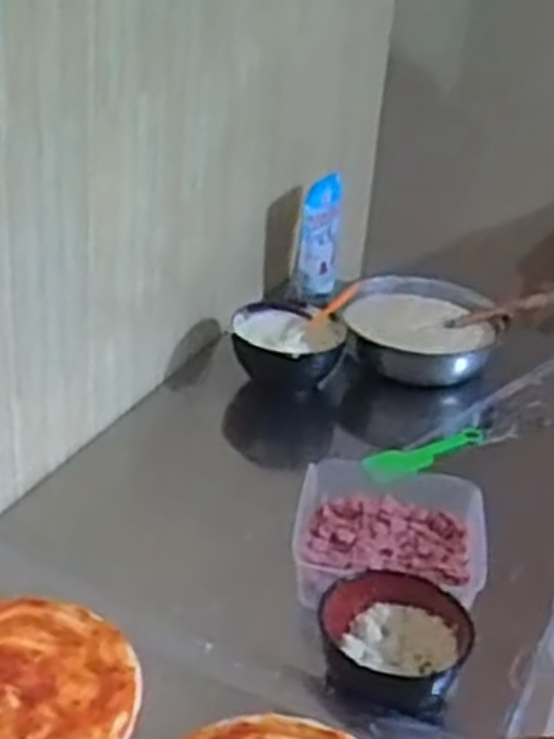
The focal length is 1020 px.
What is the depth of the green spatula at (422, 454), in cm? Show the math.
Opposite edges: (365, 470), (484, 439)
Real size ≈ 16.1 cm
Size in pixels = √((484 - 365)² + (470 - 439)²) = 123 px
Depth = focal length × real size / size in pixels = 1020 × 16.1 / 123 = 133.5 cm
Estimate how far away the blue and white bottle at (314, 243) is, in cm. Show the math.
Opposite edges: (322, 176), (311, 298)
Real size ≈ 20.5 cm
Size in pixels = √((322 - 311)² + (298 - 176)²) = 122 px
Depth = focal length × real size / size in pixels = 1020 × 20.5 / 122 = 171.4 cm
